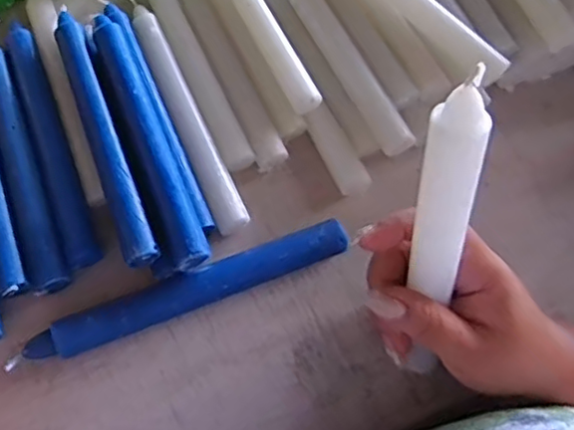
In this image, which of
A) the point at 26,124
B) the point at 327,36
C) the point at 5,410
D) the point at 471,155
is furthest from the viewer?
the point at 327,36

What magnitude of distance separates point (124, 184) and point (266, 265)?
0.104m

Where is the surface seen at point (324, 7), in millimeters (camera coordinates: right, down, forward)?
(27, -160, 440)

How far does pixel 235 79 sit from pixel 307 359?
0.649 feet

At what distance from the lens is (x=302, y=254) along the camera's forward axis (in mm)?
390

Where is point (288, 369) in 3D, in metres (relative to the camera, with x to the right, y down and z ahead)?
(-0.003, 0.090, 0.380)

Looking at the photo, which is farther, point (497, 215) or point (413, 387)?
point (497, 215)

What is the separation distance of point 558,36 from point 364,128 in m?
0.164

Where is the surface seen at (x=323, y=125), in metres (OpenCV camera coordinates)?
(0.024, -0.066, 0.428)

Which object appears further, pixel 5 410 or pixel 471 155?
pixel 5 410

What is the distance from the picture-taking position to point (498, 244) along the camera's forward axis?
42.8 cm

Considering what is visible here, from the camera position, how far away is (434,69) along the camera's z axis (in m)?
0.431

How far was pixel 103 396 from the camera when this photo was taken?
0.359 metres

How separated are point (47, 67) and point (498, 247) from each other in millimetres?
340

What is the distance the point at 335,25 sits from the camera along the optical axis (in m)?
0.436

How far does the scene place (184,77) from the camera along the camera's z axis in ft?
1.395

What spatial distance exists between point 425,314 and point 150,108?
0.210 m

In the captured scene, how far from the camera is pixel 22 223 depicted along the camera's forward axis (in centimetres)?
36.3

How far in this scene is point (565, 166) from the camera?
0.464 metres

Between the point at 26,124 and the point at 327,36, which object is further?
the point at 327,36

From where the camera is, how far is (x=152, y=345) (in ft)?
1.214

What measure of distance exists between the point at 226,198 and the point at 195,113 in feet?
0.227

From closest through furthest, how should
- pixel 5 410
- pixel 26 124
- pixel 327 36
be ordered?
1. pixel 5 410
2. pixel 26 124
3. pixel 327 36
